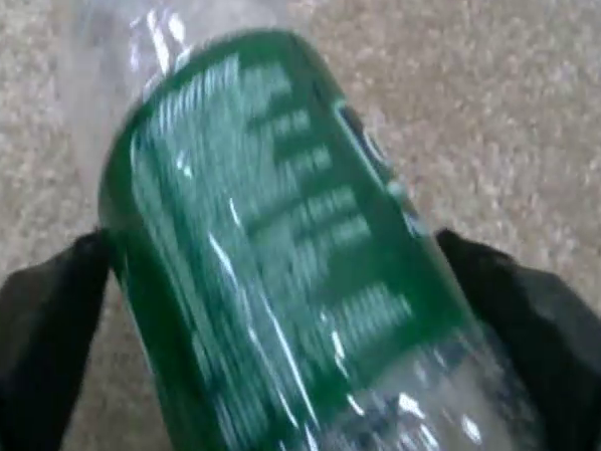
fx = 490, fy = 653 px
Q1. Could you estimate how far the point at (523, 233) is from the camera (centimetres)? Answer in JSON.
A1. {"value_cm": 16.6}

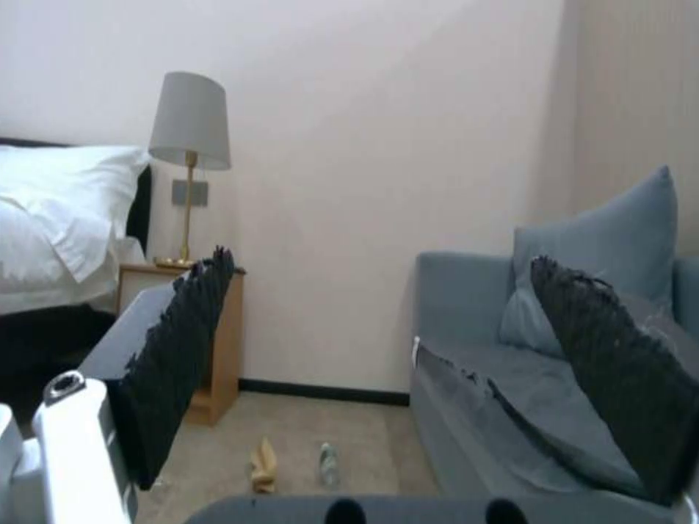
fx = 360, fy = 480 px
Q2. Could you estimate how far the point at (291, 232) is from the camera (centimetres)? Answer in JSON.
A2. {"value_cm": 177.9}

